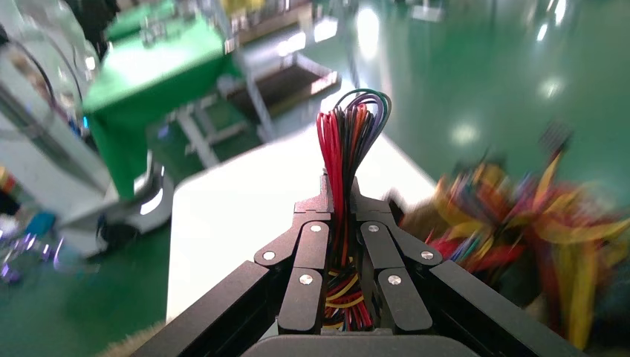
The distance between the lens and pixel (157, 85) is 116.7 cm.
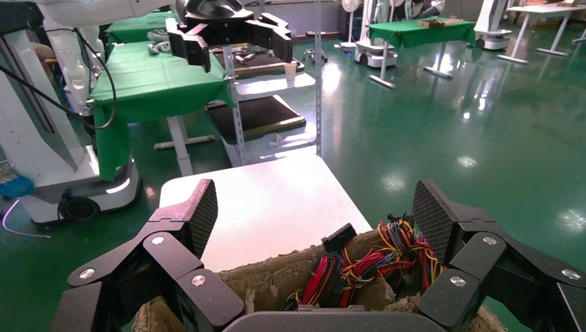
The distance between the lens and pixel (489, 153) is 249.1 cm.
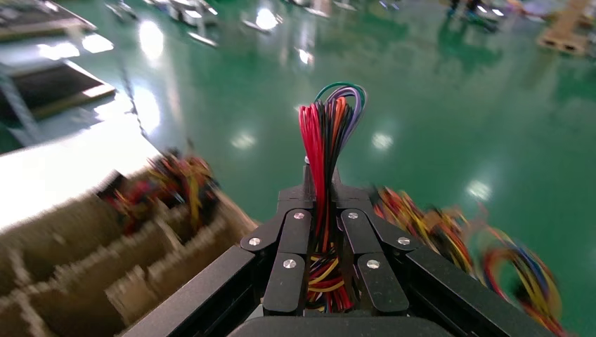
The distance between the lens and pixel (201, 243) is 47.8 cm.
